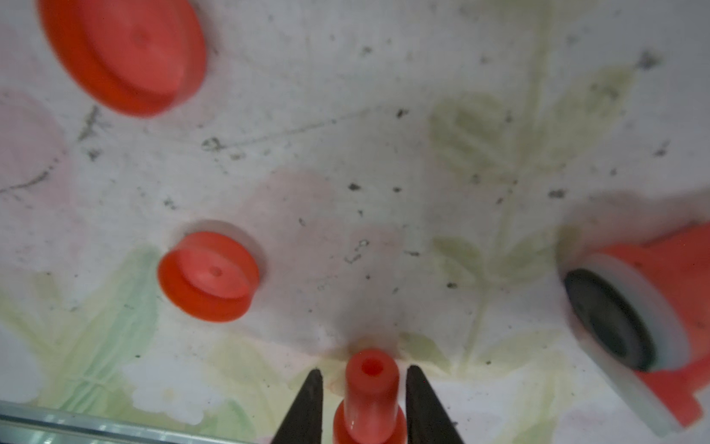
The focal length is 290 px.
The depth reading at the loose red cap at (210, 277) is 8.8 centimeters.
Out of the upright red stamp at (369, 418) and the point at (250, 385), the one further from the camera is the point at (250, 385).
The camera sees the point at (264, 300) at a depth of 9.5 centimeters.
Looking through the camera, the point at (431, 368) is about 10.6 centimeters away.
